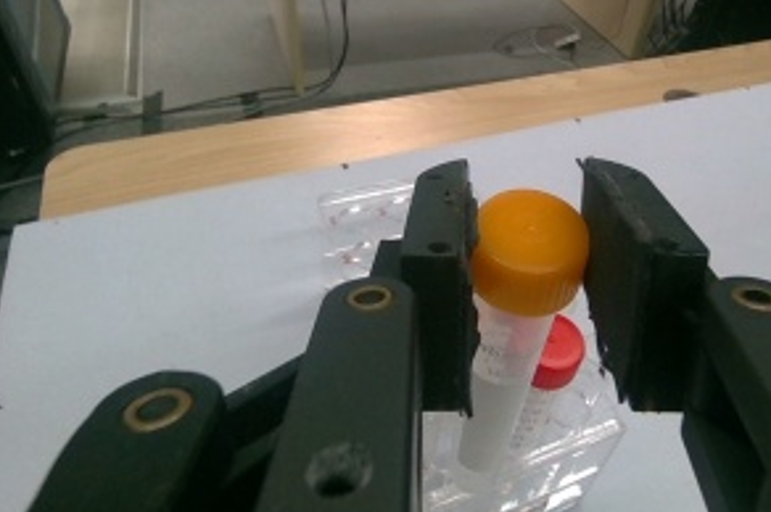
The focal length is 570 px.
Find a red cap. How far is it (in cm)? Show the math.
Pixel: (563, 354)
Edge pixels: (550, 390), (573, 325)
Apparent size = √((573 - 550)² + (390 - 325)²) = 69 px
Physical size ≈ 2.0 cm
Depth = focal length × physical size / apparent size = 570 × 2.0 / 69 = 16.5 cm
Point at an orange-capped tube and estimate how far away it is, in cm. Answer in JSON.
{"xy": [532, 249], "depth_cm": 10.1}
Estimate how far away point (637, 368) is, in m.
0.08
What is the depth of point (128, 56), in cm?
173.6
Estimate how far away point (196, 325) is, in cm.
30.3
